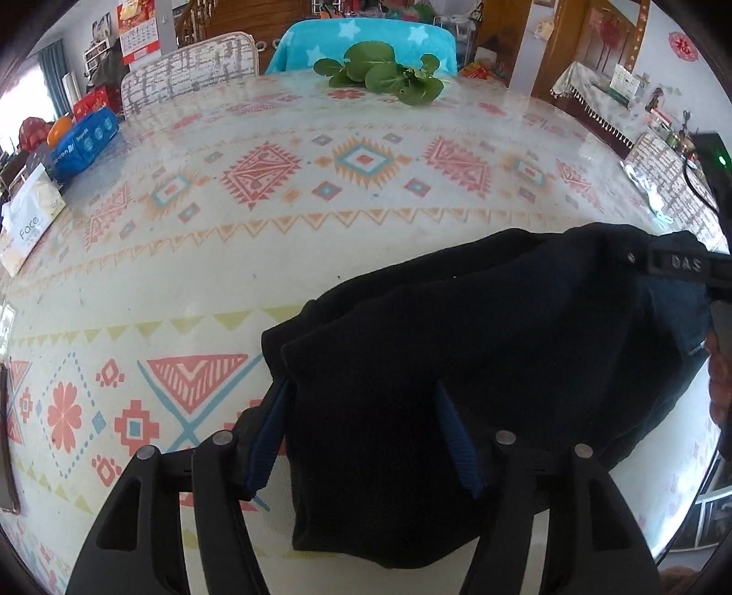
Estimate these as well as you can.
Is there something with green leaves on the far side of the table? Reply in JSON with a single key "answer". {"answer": "yes"}
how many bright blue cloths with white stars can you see There is one bright blue cloth with white stars.
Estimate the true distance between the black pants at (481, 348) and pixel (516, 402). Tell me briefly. About 3.5 cm.
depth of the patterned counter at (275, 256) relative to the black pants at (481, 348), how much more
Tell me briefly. I'd say 4.4 cm.
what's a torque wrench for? It tightens bolts or nuts to a specific torque so they are neither too loose nor too tight.
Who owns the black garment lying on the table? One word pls Unknown
